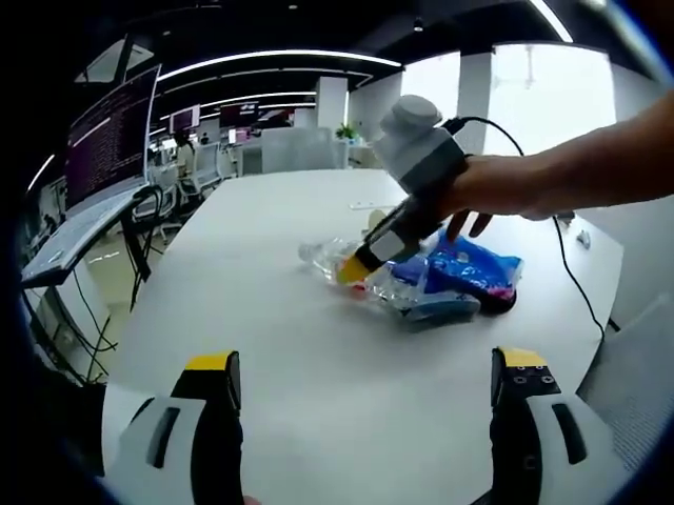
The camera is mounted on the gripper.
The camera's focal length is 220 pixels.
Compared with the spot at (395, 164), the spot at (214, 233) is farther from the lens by 23.5 centimetres.
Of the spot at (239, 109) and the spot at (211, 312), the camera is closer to the spot at (211, 312).
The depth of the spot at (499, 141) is 212.6 centimetres.
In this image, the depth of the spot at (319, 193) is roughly 66.3 centimetres.
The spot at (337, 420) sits 14.4 centimetres from the camera.
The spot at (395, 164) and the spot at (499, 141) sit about 298.7 centimetres from each other.
